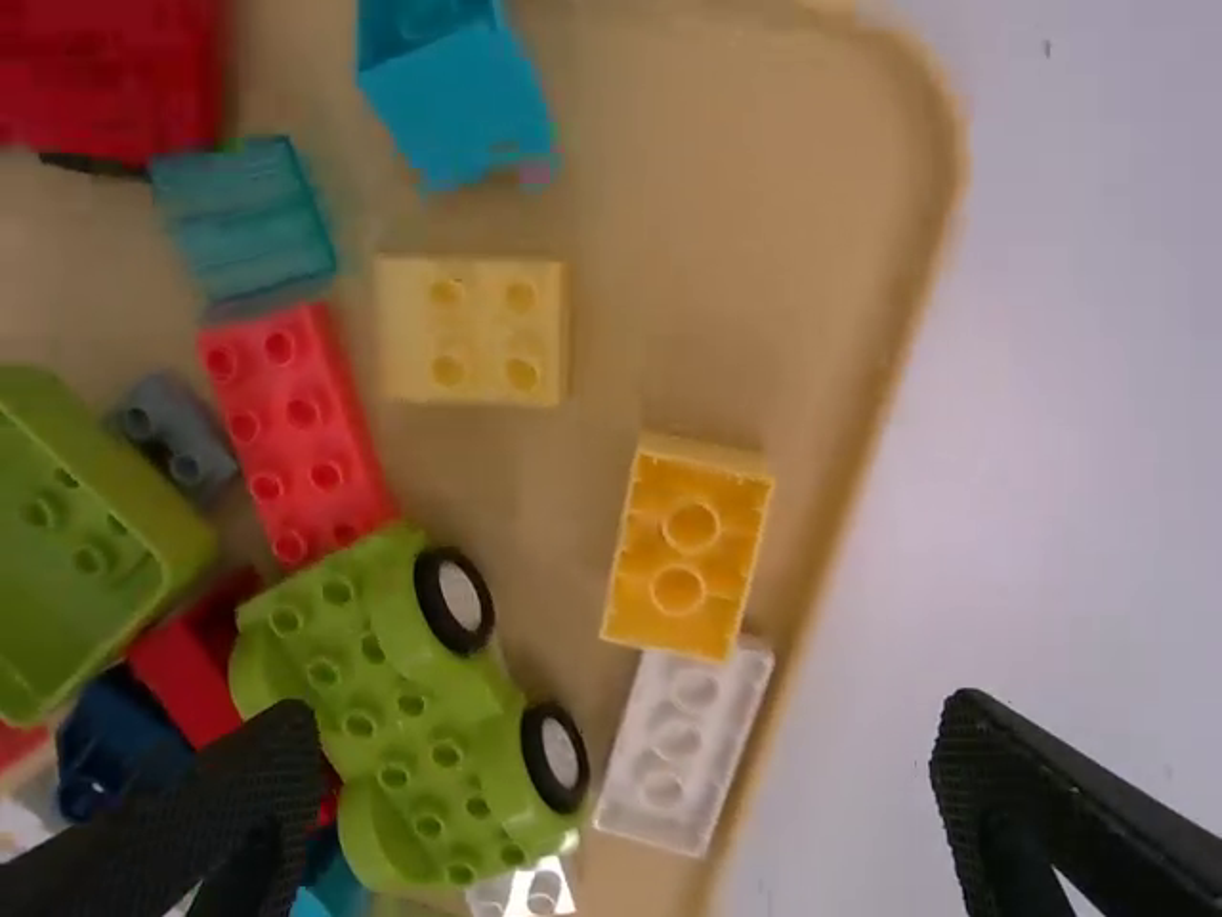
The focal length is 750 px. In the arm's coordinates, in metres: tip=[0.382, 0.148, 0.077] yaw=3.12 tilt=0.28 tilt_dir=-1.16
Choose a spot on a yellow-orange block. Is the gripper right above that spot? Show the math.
Yellow-orange block: pixel (688, 543)
Going straight down, the gripper lands at: (672, 547)
Error right in the picture ≈ 0.004 m
Error up in the picture ≈ 0.001 m
Picture right, in the arm's axes = (cos(yaw), sin(yaw)) = (cos(3.12), sin(3.12)) = (-1.000, 0.022)
Picture up, in the arm's axes = (-sin(yaw), cos(yaw)) = (-0.022, -1.000)
Move = error right × picture right + error up × picture up = 0.004 × (-1.000, 0.022) + 0.001 × (-0.022, -1.000) = (-0.004, -0.001) m
New position = tip + move = (0.382, 0.148) + (-0.004, -0.001) = (0.378, 0.147) m
Distance to move = √((-0.004)² + (-0.001)²) = 0.004 m
Lined up (within 0.02 m)? 0.004 < 0.02, so yes
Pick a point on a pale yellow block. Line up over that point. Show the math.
Pale yellow block: pixel (470, 333)
Going straight down, the gripper lands at: (672, 547)
Error right in the picture ≈ -0.045 m
Error up in the picture ≈ 0.049 m
Picture right, in the arm's axes = (cos(yaw), sin(yaw)) = (cos(3.12), sin(3.12)) = (-1.000, 0.022)
Picture up, in the arm's axes = (-sin(yaw), cos(yaw)) = (-0.022, -1.000)
Move = error right × picture right + error up × picture up = -0.045 × (-1.000, 0.022) + 0.049 × (-0.022, -1.000) = (0.044, -0.050) m
New position = tip + move = (0.382, 0.148) + (0.044, -0.050) = (0.426, 0.098) m
Distance to move = √(0.044² + (-0.050)²) = 0.067 m
Already lined up (within 0.02 m)? 0.067 ≥ 0.02, so no
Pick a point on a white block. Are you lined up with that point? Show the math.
White block: pixel (686, 747)
Going straight down, the gripper lands at: (672, 547)
Error right in the picture ≈ 0.003 m
Error up in the picture ≈ -0.059 m
Picture right, in the arm's axes = (cos(yaw), sin(yaw)) = (cos(3.12), sin(3.12)) = (-1.000, 0.022)
Picture up, in the arm's axes = (-sin(yaw), cos(yaw)) = (-0.022, -1.000)
Move = error right × picture right + error up × picture up = 0.003 × (-1.000, 0.022) + (-0.059) × (-0.022, -1.000) = (-0.002, 0.059) m
New position = tip + move = (0.382, 0.148) + (-0.002, 0.059) = (0.380, 0.207) m
Distance to move = √((-0.002)² + 0.059²) = 0.059 m
Lined up (within 0.02 m)? 0.059 ≥ 0.02, so no
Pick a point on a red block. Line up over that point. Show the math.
Red block: pixel (296, 430)
Going straight down, the gripper lands at: (672, 547)
Error right in the picture ≈ -0.093 m
Error up in the picture ≈ 0.026 m
Picture right, in the arm's axes = (cos(yaw), sin(yaw)) = (cos(3.12), sin(3.12)) = (-1.000, 0.022)
Picture up, in the arm's axes = (-sin(yaw), cos(yaw)) = (-0.022, -1.000)
Move = error right × picture right + error up × picture up = -0.093 × (-1.000, 0.022) + 0.026 × (-0.022, -1.000) = (0.092, -0.028) m
New position = tip + move = (0.382, 0.148) + (0.092, -0.028) = (0.474, 0.120) m
Distance to move = √(0.092² + (-0.028)²) = 0.096 m
Already lined up (within 0.02 m)? 0.096 ≥ 0.02, so no
